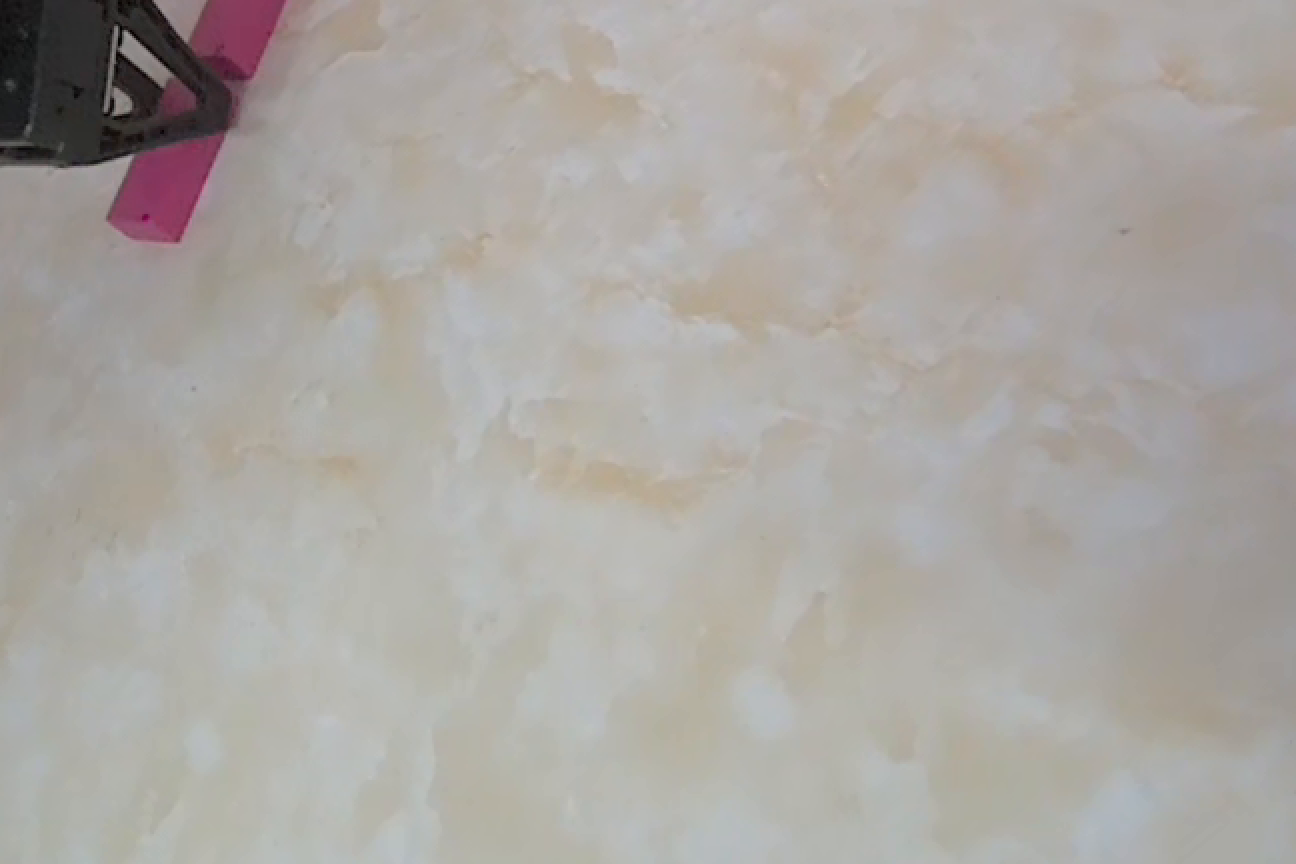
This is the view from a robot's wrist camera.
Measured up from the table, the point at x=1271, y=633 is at 0.00 meters.
